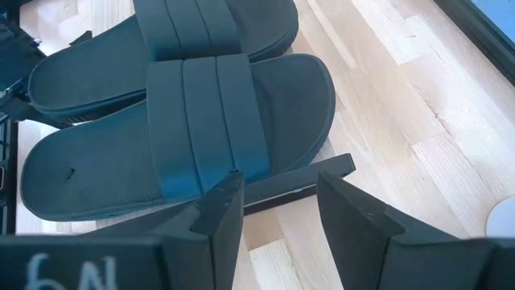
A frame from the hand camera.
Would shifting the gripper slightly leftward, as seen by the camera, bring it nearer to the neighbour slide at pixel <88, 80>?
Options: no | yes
yes
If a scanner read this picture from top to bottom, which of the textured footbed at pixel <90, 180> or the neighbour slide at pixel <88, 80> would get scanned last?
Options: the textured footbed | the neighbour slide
the textured footbed
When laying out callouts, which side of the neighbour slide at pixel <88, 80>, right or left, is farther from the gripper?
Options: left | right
left
